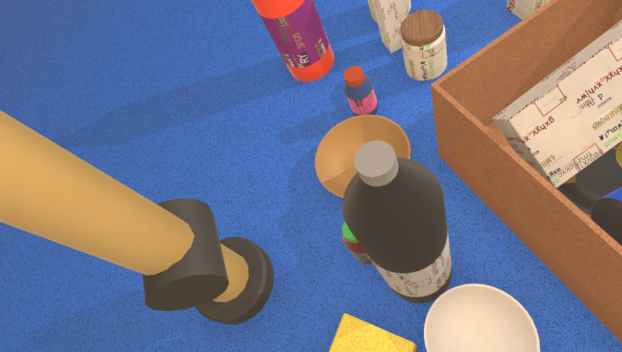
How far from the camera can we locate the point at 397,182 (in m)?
0.311

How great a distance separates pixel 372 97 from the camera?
2.167ft

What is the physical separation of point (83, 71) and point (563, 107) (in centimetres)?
103.6

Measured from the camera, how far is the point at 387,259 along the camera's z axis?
37.3cm

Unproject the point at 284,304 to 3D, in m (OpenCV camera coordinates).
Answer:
(-0.037, 0.184, 0.597)

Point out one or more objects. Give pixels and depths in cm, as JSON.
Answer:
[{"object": "bottle", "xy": [400, 221], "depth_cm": 32.8}, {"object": "jar", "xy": [424, 45], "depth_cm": 62.0}]

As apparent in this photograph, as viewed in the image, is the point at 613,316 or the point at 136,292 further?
the point at 136,292

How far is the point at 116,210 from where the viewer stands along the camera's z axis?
0.374 meters

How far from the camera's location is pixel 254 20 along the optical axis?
90.6 cm

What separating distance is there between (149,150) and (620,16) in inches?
31.59

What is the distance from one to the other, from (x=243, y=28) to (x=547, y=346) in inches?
30.99

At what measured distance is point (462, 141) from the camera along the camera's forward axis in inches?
19.85

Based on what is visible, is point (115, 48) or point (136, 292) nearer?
point (136, 292)

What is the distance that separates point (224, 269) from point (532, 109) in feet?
1.231

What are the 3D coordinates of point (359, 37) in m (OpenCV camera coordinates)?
(0.092, -0.260, 0.784)

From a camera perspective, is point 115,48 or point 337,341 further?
point 115,48

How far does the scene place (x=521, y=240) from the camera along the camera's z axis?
1.757 feet

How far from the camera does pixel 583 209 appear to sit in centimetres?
49.7
